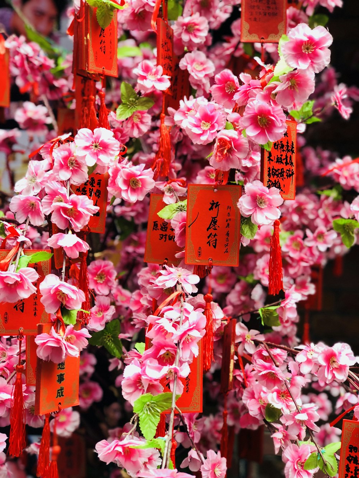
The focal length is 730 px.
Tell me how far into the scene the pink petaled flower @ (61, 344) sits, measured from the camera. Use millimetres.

721 mm

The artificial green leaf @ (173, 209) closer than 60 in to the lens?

yes

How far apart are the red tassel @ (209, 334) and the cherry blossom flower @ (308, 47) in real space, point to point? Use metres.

0.31 m

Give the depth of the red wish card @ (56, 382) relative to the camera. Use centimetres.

75 cm

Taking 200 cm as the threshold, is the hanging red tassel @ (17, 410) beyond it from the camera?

no

